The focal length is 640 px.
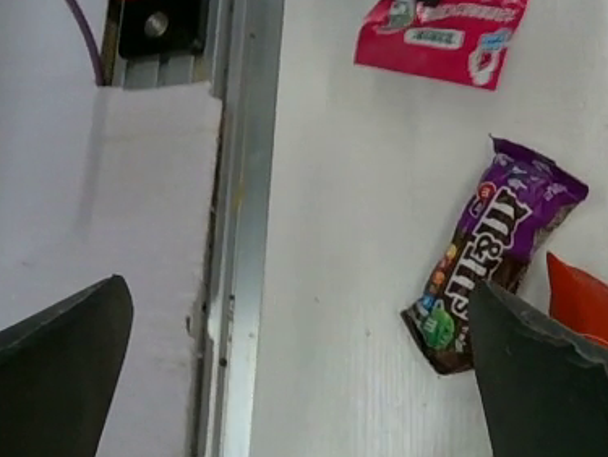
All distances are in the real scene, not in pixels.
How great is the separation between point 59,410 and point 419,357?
264 millimetres

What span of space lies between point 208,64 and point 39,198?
16.9cm

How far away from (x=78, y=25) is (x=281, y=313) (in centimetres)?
30.5

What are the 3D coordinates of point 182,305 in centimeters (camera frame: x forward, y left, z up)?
(41.3, 7.8, -5.0)

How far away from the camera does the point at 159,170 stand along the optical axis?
1.466 feet

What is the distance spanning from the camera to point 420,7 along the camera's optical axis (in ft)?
0.900

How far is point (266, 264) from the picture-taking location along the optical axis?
1.309 ft

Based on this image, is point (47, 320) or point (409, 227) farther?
point (409, 227)

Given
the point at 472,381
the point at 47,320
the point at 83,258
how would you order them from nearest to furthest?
the point at 47,320
the point at 472,381
the point at 83,258

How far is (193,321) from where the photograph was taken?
40.9cm

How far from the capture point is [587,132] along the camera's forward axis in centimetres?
34.1

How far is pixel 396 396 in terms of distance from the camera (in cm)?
35.0

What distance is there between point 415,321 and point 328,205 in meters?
0.094

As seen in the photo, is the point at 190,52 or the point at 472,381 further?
the point at 190,52

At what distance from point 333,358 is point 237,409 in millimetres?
72

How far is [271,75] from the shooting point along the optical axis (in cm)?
43.3

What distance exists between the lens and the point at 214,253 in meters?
0.425

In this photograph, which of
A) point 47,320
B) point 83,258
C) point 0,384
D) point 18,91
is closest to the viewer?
point 0,384

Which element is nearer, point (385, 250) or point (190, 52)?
point (385, 250)

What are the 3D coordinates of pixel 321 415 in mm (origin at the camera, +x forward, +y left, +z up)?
(365, -10, -108)

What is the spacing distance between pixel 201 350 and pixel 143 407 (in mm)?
51

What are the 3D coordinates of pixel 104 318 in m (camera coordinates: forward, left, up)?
(0.134, 0.041, -0.019)

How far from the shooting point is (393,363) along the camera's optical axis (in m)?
0.355
